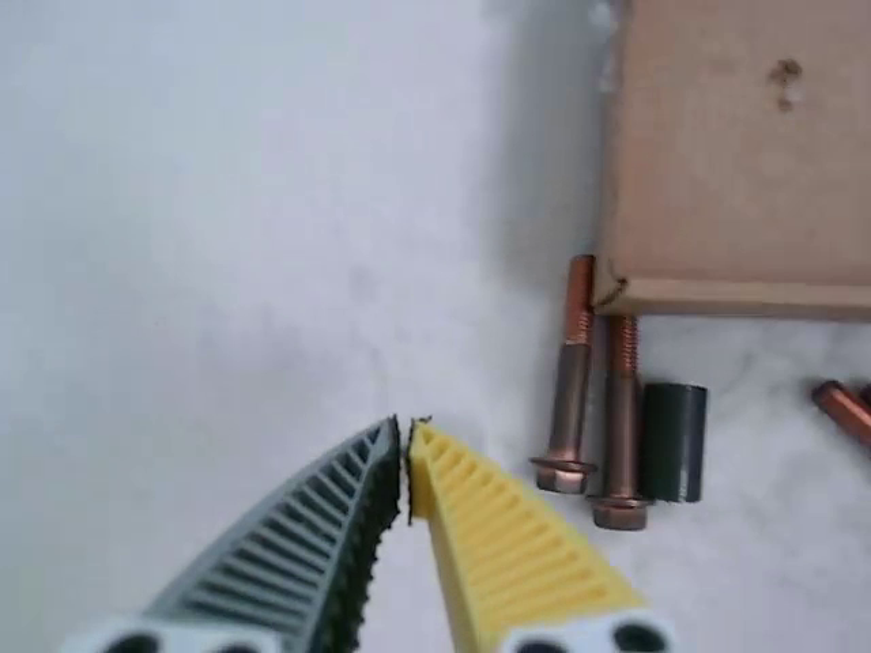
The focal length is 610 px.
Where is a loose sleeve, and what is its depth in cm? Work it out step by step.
Position in the image: (672, 442)
Endpoints: (668, 501), (675, 382)
Size in the image = sqrt((675 - 668)**2 + (501 - 382)**2) = 119 px
Actual size ~ 3.4 cm
Distance = focal length * actual size / size in the image = 610 * 3.4 / 119 = 17.4 cm
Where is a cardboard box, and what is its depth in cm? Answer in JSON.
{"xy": [736, 293], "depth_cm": 15.6}
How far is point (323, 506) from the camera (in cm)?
10.0
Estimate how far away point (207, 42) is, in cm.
23.9
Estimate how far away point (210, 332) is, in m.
0.220
